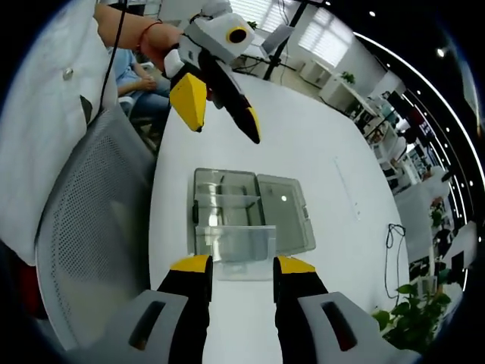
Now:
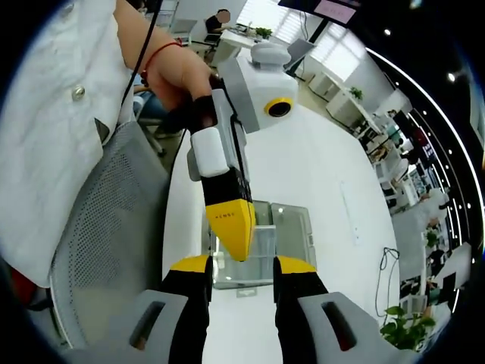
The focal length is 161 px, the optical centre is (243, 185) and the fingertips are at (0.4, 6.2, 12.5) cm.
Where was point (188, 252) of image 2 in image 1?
[174, 233]
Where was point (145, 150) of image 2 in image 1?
[130, 134]
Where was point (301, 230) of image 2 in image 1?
[293, 202]
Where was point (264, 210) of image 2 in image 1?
[250, 181]
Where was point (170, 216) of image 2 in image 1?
[156, 195]
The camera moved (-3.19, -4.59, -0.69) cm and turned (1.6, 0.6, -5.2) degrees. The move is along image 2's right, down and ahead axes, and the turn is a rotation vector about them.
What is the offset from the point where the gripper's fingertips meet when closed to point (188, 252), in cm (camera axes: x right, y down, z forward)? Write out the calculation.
Same point in image 1: (174, 233)
Lens distortion: too large to triangulate
Estimated depth: about 25.5 cm
Right of the camera: about -9.6 cm
Down from the camera: about 11.7 cm
From the fingertips = (right, down, depth) - fingertips = (-9.6, 11.7, 25.5) - (0.4, 6.2, 12.5) = (-10.0, 5.5, 13.0) cm
Would the fingertips close on that exact spot? no
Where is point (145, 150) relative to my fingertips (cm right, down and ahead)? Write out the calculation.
Same point in image 1: (130, 134)
Lens distortion: too large to triangulate
Estimated depth: about 22.2 cm
Right of the camera: about -15.7 cm
Down from the camera: about -5.7 cm
From the fingertips = (right, down, depth) - fingertips = (-15.7, -5.7, 22.2) - (0.4, 6.2, 12.5) = (-16.1, -11.9, 9.7) cm
Would the fingertips close on that exact spot? no
